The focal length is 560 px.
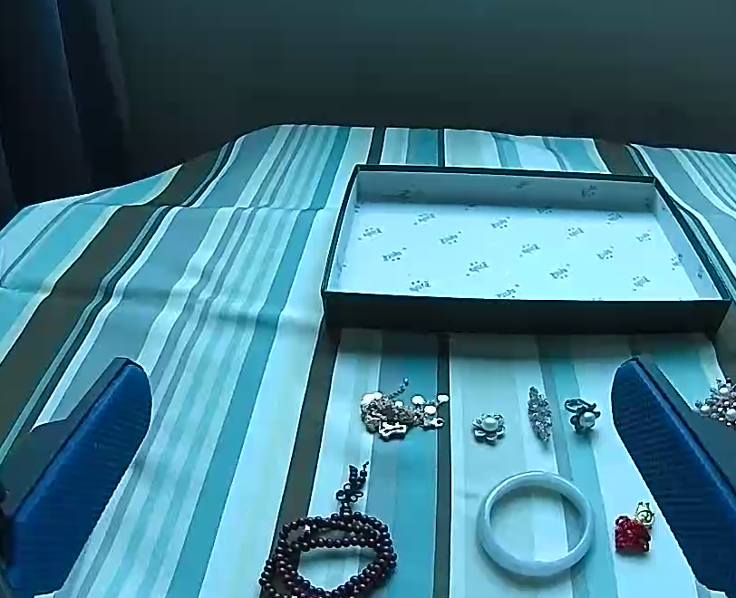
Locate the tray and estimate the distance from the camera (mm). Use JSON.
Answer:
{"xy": [524, 317], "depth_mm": 410}

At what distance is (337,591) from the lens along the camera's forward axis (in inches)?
10.44

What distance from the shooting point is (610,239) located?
51.5cm

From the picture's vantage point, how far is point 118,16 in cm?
88.9

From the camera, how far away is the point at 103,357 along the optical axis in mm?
408

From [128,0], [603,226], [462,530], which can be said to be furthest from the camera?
[128,0]

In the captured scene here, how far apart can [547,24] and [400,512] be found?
33.20 inches

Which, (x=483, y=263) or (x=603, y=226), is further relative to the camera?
(x=603, y=226)

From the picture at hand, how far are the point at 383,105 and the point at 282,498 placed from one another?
80.6 centimetres

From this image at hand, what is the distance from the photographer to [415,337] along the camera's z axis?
426 millimetres

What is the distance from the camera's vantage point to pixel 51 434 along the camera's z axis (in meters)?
0.086

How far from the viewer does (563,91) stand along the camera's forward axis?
914mm

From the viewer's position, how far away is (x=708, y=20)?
782mm

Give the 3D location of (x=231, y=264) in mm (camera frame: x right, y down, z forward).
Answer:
(-125, -30, 502)

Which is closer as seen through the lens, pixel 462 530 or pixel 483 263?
pixel 462 530

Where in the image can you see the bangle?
(535,525)

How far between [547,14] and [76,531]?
3.201 ft

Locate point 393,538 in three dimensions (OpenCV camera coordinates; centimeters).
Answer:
(1.4, 13.9, 30.0)

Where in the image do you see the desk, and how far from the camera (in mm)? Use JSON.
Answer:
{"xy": [202, 313], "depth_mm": 449}

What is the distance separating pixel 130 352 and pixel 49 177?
0.621 meters
